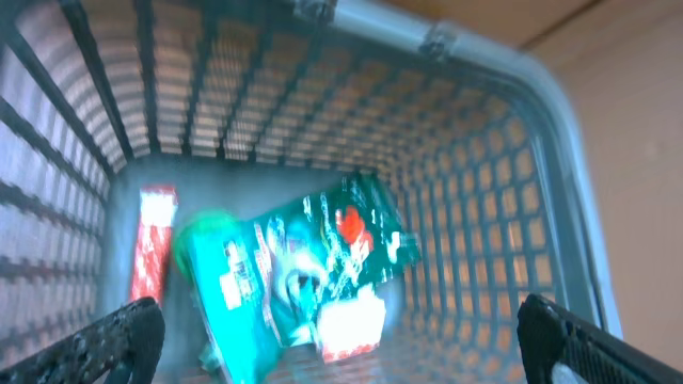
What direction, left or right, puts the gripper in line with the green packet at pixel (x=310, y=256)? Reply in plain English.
In this image, the green packet at pixel (x=310, y=256) sits on the gripper's left.
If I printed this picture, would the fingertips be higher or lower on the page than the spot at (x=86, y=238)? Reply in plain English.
In the picture, the fingertips appear lower than the spot at (x=86, y=238).
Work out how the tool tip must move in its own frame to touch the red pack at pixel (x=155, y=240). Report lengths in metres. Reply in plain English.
Measured from the fingertips in gripper coordinates, the red pack at pixel (x=155, y=240) lies 0.186 metres to the left, 0.122 metres down and 0.216 metres forward.
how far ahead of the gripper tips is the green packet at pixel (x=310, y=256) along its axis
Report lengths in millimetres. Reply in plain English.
In the pointing direction, the distance still to close between the jaws and the green packet at pixel (x=310, y=256) is 252 millimetres.
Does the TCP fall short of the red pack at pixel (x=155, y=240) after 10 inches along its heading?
No.
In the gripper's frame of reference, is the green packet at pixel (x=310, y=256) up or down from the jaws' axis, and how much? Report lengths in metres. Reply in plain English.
The gripper's vertical error to the green packet at pixel (x=310, y=256), expressed in its own frame, is 0.167 metres down.
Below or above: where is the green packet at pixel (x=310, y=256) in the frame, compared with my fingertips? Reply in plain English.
In the frame, the green packet at pixel (x=310, y=256) is above the fingertips.
